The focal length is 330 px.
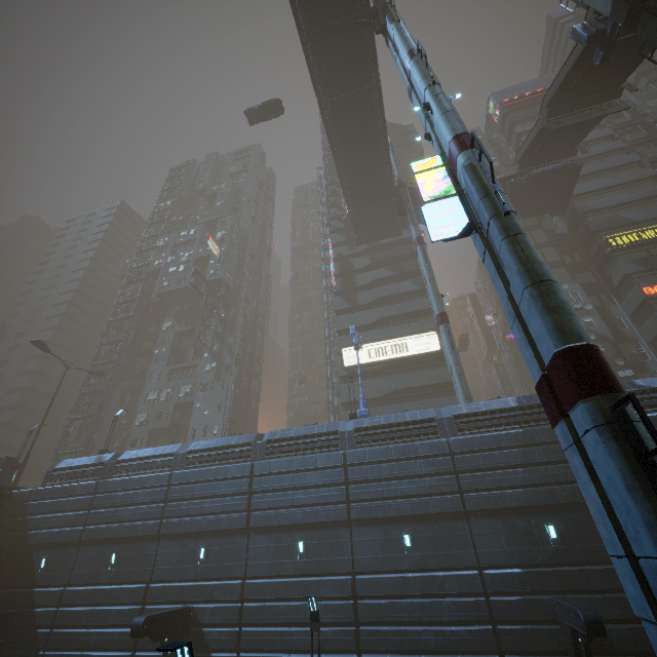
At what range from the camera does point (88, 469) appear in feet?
80.6

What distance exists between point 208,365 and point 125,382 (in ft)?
48.1

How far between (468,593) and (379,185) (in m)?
36.2

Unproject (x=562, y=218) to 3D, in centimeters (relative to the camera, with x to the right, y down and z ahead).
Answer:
(2826, -1335, 3975)

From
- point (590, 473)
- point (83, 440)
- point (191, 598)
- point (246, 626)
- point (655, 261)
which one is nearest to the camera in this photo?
point (590, 473)

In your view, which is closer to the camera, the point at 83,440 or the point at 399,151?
the point at 83,440

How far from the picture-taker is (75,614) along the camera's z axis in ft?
62.1

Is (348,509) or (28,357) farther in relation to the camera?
(28,357)

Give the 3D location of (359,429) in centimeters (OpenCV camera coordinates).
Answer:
(197, 635, 2064)

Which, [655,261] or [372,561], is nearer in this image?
[372,561]

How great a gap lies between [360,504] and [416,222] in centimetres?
2555

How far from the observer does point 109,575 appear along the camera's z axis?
1978 centimetres

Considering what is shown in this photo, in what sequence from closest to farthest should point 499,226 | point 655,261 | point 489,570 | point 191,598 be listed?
point 499,226
point 489,570
point 191,598
point 655,261

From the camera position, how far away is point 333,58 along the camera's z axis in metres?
27.6

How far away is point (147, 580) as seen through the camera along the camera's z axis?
19031 millimetres

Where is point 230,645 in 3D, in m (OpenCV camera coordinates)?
(-4.82, 15.58, 16.16)

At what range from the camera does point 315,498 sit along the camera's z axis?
61.3ft

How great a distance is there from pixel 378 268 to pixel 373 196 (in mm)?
9640

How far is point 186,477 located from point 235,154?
77.8m

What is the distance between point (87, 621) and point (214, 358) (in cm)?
2962

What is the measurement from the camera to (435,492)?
1720 cm

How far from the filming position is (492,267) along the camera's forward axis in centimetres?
1028

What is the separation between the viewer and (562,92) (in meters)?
24.9
